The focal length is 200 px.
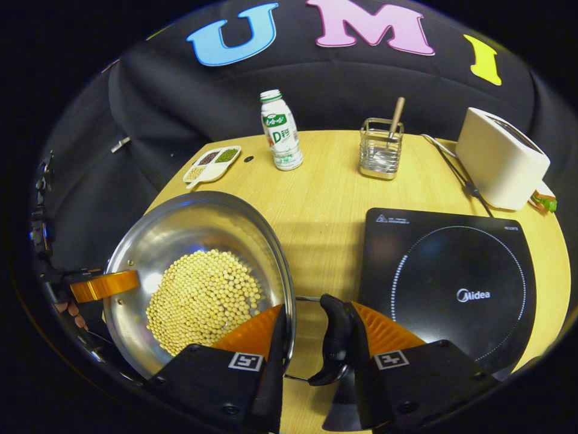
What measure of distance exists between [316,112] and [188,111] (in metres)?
0.49

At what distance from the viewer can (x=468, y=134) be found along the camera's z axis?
0.26 meters

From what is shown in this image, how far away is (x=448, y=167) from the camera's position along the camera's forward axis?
0.33m

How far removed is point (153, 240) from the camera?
23.4cm

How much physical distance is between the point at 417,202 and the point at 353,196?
122mm

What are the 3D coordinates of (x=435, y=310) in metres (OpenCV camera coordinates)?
(0.146, 0.110, 0.134)

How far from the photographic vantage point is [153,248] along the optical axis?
0.772 feet

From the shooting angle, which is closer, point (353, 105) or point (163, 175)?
point (353, 105)

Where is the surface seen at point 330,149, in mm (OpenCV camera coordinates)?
(105, -202, 471)

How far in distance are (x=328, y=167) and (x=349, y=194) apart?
110 mm

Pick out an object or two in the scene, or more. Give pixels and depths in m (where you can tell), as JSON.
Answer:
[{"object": "milk bottle", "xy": [280, 129], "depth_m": 0.350}, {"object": "black induction cooktop", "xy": [453, 283], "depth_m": 0.144}, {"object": "stick", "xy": [397, 117], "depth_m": 0.304}, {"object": "pot", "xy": [182, 232], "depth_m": 0.244}, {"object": "wooden table", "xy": [327, 199], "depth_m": 0.351}, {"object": "white toaster", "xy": [501, 160]}]

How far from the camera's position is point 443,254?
0.565ft

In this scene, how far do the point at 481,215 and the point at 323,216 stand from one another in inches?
12.15

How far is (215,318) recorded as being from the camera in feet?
0.59

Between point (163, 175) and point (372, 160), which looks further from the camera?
point (163, 175)

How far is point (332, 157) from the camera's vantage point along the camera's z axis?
17.37 inches

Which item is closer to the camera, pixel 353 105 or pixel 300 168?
pixel 300 168

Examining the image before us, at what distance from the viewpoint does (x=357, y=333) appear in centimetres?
8.5
